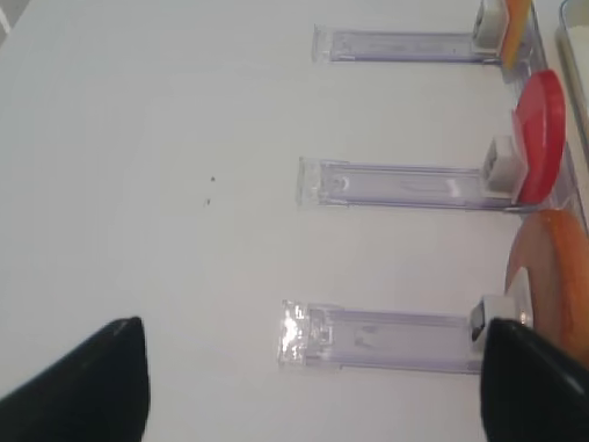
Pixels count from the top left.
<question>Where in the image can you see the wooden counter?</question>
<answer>not in this picture</answer>
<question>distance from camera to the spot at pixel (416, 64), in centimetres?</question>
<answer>46.8</answer>
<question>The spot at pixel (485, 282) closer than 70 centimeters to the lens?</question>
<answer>yes</answer>
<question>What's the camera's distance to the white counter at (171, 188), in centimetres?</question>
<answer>40.9</answer>
